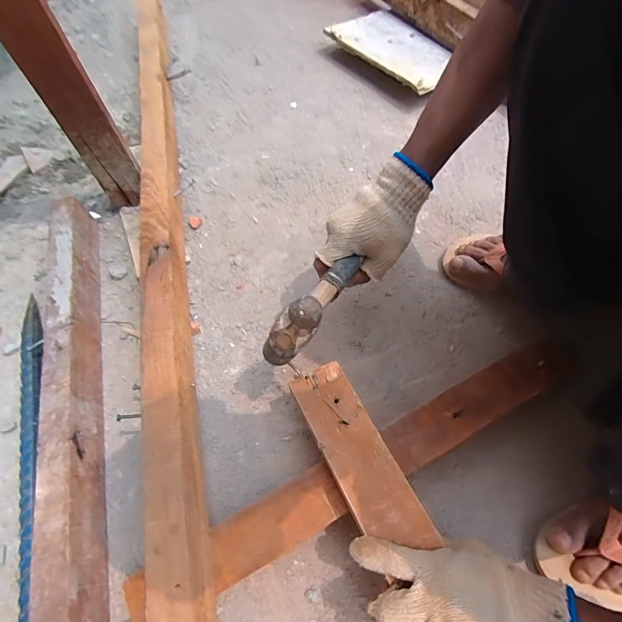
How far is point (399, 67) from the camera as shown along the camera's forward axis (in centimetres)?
72.7

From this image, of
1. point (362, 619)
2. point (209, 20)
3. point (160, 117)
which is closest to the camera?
point (362, 619)

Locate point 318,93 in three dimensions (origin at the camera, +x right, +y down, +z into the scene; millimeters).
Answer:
(18, -413, 784)

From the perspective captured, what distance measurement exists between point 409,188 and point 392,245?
0.056 meters

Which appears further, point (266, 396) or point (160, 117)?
point (160, 117)

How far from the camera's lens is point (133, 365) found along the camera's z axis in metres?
0.505

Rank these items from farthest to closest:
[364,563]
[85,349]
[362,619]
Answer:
1. [85,349]
2. [362,619]
3. [364,563]

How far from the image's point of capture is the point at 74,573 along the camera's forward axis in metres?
0.341

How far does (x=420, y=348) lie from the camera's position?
480 millimetres

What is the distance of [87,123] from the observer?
1.703ft

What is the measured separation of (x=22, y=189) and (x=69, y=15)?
0.583m

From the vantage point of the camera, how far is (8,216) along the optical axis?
65.2 cm

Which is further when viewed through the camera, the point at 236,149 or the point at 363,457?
the point at 236,149

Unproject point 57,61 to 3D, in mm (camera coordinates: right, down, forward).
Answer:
(-279, -272, 465)

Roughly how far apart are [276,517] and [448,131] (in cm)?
40.3

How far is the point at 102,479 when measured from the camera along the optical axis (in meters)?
0.421

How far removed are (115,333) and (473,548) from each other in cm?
48.6

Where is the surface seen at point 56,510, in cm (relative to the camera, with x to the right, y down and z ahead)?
(-24.0, 19.1, 36.1)

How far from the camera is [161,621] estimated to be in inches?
11.08

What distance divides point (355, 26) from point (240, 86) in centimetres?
26.2

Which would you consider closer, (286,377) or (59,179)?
(286,377)

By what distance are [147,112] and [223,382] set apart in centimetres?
47.2

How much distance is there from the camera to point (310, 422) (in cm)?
37.9
